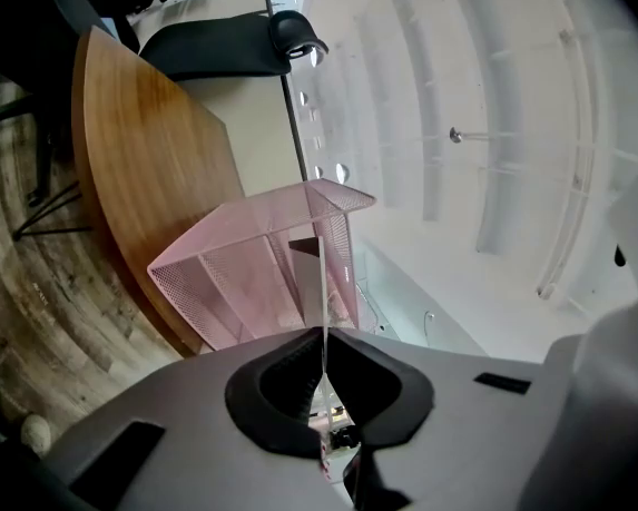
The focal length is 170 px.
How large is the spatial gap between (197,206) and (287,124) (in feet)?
1.709

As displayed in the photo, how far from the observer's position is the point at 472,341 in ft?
3.713

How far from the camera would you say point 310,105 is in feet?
13.821

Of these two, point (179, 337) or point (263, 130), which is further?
point (263, 130)

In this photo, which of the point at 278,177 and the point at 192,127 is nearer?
the point at 192,127

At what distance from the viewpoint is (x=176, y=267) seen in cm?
20.2

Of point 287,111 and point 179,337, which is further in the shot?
point 287,111

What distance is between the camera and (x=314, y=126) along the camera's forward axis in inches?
182.37

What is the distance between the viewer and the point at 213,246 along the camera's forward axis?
0.516 feet

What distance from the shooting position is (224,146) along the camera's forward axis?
1.563 ft

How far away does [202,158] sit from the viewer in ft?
1.057

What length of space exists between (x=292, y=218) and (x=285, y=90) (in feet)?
2.310

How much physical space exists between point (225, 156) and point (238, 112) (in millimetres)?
213

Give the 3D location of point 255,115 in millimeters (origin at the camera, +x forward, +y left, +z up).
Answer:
(515, 255, 544)

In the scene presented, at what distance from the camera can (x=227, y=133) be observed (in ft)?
1.698

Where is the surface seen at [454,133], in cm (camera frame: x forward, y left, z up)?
(128.1, -152.3, 136.5)

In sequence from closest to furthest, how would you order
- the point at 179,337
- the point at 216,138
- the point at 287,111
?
the point at 179,337, the point at 216,138, the point at 287,111

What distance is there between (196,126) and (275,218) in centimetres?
38.4

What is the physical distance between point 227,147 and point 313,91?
5.777 m

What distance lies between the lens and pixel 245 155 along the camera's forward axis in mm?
582

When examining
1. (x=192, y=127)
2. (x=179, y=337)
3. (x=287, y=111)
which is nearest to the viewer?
(x=179, y=337)

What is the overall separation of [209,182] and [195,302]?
0.971ft

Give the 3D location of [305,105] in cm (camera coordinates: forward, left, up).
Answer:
(420.8, 47.6, 477.4)
